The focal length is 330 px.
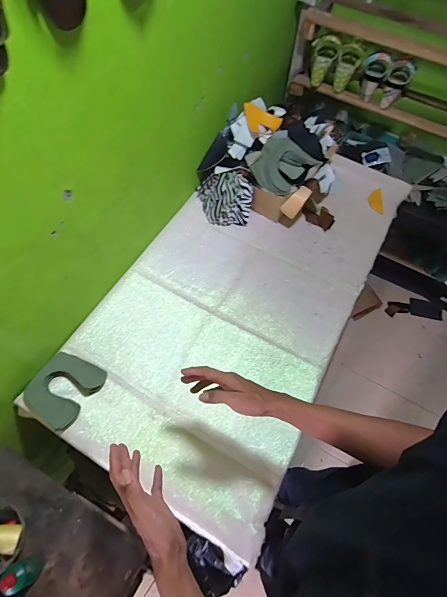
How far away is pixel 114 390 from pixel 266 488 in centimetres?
40.5

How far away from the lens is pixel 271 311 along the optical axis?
904 millimetres

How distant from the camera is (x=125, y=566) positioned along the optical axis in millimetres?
639

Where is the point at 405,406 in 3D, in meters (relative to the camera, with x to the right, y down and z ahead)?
(0.829, 0.490, 1.486)

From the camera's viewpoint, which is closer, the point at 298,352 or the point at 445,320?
the point at 298,352

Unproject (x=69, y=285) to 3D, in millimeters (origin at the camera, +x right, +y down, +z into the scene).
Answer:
(-349, -30, 739)

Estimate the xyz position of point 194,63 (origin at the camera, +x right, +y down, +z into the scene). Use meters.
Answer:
(-0.068, -0.547, 0.762)

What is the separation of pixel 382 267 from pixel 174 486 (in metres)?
1.563

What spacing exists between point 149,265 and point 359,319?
1.211 metres

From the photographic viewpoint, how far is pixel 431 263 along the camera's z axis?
155.2 cm

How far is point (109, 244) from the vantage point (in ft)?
2.611

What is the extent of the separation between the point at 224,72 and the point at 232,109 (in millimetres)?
129

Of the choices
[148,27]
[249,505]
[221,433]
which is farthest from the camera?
[221,433]

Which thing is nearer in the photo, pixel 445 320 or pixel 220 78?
pixel 220 78

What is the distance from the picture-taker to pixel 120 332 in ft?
2.797

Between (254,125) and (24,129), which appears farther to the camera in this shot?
(254,125)

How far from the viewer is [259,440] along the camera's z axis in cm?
75.2

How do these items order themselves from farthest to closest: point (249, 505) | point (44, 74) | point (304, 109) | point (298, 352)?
1. point (304, 109)
2. point (298, 352)
3. point (249, 505)
4. point (44, 74)

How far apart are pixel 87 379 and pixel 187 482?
321 millimetres

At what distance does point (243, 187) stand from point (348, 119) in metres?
0.894

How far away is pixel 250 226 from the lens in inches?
40.23

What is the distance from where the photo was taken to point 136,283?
91.2 cm

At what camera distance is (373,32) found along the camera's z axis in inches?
43.68
